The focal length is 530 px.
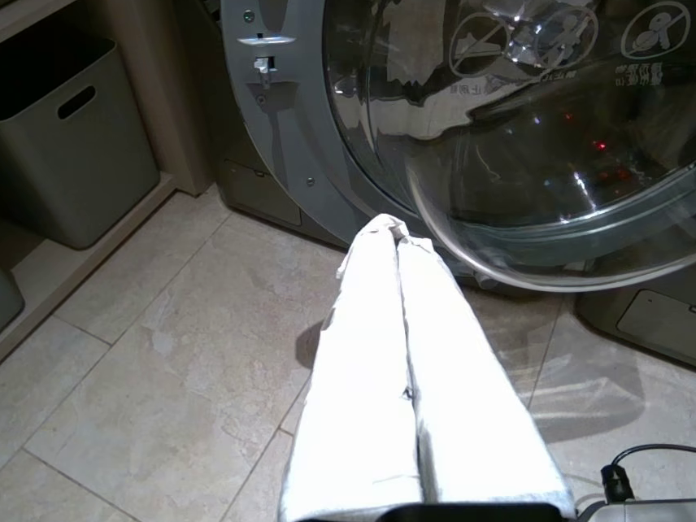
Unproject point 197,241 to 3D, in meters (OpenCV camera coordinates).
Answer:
(-0.328, -0.042, 1.146)

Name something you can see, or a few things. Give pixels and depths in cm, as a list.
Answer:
- floor [151, 382]: 92.6 cm

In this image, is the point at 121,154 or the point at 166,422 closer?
the point at 166,422

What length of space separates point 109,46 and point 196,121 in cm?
20.5

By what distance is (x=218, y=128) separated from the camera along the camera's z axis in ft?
3.257

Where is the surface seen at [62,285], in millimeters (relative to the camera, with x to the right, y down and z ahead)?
(-554, 48, 1016)

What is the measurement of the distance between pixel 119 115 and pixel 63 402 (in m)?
0.534

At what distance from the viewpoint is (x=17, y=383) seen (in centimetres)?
93.8

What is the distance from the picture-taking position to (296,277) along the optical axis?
3.515ft

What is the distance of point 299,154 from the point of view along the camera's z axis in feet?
1.616

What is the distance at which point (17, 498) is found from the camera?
80.5 cm

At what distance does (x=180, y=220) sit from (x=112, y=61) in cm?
36.4

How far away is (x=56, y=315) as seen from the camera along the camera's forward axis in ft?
3.381

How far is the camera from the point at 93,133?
951 millimetres

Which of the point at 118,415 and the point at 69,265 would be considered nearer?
the point at 118,415

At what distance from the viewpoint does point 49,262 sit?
104.3cm

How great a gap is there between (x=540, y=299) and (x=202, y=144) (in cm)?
76.9
